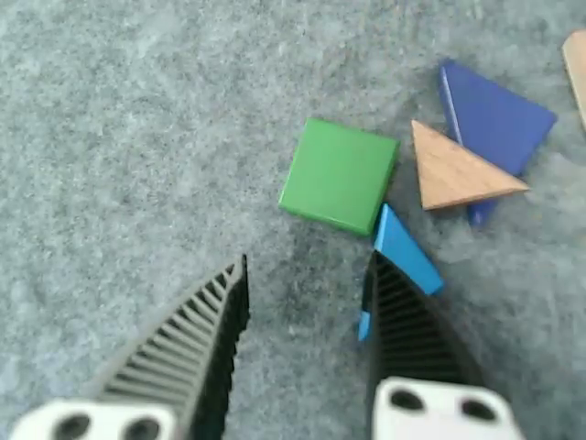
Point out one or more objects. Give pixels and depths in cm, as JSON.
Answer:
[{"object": "wooden triangle", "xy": [457, 173], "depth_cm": 12.6}, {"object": "light blue triangle", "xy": [405, 254], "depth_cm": 12.8}, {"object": "green square", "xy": [339, 175], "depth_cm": 13.6}]

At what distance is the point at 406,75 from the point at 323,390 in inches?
4.39

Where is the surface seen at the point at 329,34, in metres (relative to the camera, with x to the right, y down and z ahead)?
(0.017, -0.067, 0.156)

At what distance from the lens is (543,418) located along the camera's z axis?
0.127 metres

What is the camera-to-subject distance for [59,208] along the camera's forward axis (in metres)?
0.152

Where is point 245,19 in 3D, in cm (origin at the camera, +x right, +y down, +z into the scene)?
(-1.4, -7.5, 15.9)

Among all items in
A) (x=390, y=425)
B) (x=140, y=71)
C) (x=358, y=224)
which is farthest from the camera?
(x=140, y=71)

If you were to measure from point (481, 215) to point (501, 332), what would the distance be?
0.037 meters

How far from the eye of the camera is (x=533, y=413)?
0.417 ft

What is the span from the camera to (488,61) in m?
0.149

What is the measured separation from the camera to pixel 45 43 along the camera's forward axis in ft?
0.541

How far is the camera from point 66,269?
5.76 inches

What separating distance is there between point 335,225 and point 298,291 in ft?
0.082

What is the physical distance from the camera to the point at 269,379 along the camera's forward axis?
0.439 feet

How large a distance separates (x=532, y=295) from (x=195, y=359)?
4.27 inches

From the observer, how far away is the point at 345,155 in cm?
13.7

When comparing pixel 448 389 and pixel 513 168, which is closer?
pixel 448 389
